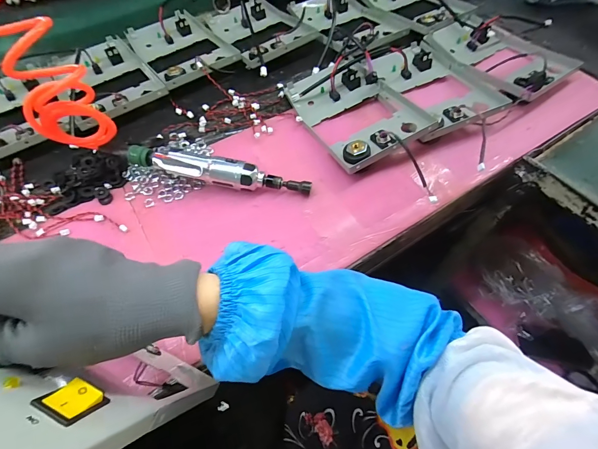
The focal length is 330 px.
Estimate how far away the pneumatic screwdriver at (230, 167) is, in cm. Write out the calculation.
Edges: (126, 152), (311, 189)
Physical span across the line of sight ≈ 26.0 cm
Span in the image = √((311 − 126)² + (189 − 152)²) = 189 px
Distance from the camera = focal length × physical span / span in the image = 330 × 26.0 / 189 = 45.4 cm
